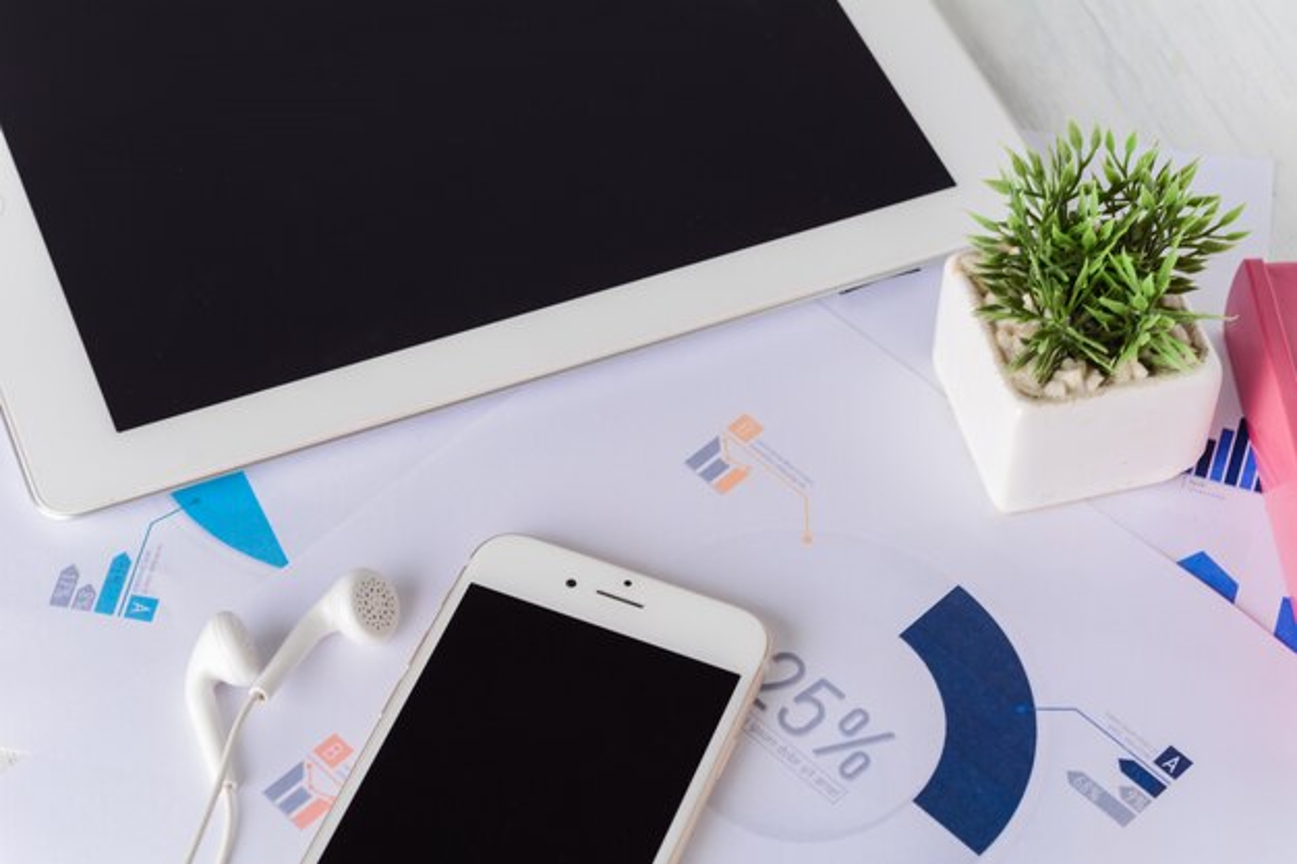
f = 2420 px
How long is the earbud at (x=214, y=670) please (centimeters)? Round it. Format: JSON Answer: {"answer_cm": 4}
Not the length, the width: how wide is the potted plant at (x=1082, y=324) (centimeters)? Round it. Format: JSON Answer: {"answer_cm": 6}
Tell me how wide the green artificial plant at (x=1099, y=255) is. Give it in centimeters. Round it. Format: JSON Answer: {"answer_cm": 6}
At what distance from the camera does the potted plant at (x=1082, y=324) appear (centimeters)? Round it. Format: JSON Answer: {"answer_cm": 53}
